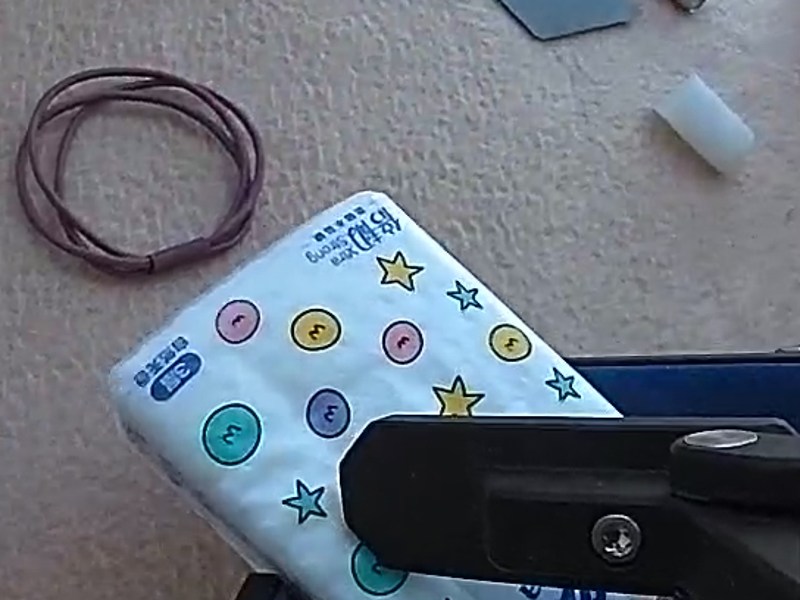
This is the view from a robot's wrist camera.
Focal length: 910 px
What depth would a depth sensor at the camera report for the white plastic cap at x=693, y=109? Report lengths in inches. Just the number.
10.2

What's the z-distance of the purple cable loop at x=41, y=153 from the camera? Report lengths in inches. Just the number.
6.7

